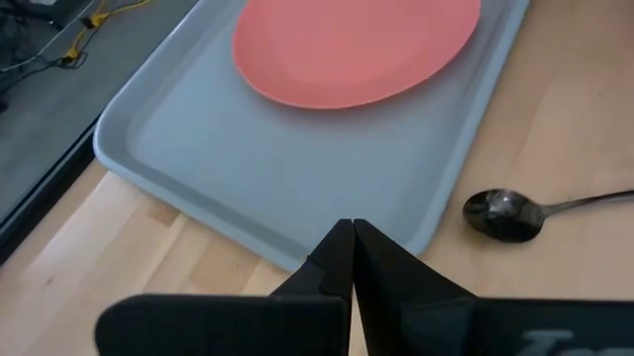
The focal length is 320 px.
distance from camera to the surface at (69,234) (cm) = 30.9
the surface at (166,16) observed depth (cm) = 193.0
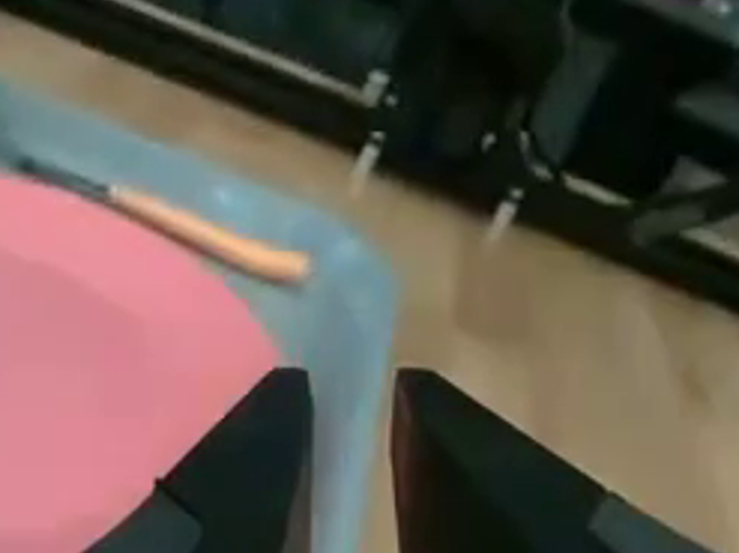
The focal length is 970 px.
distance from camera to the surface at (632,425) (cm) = 54.8
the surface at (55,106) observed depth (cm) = 55.6
